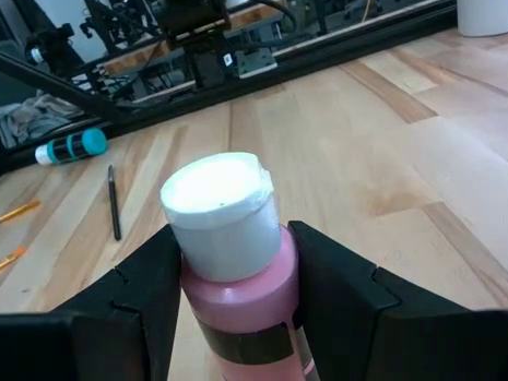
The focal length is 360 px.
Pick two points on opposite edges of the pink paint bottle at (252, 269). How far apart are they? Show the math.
Physical size ≈ 2.9 cm
Edges: (183, 287), (297, 259)
Apparent size = √((297 - 183)² + (287 - 259)²) = 117 px
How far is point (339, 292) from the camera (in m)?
0.071
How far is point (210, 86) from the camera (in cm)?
47.0
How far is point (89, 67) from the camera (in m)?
1.584
